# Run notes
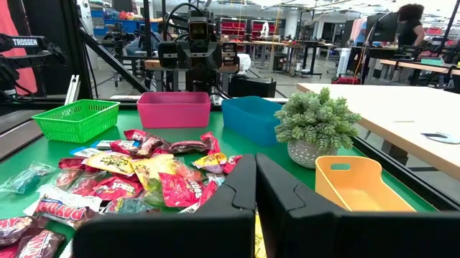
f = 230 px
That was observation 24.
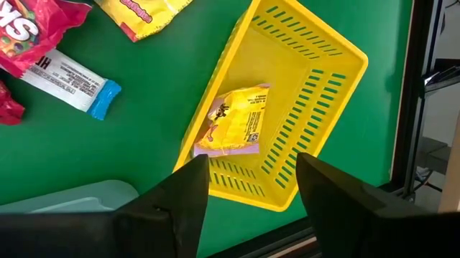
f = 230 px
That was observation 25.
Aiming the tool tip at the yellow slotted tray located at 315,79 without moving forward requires 7.3 centimeters to the right and 2.1 centimeters up.
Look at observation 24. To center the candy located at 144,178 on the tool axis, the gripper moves 14.5 centimeters to the left and 14.6 centimeters down.
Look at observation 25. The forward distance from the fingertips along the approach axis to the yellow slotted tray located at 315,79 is 13.5 centimeters.
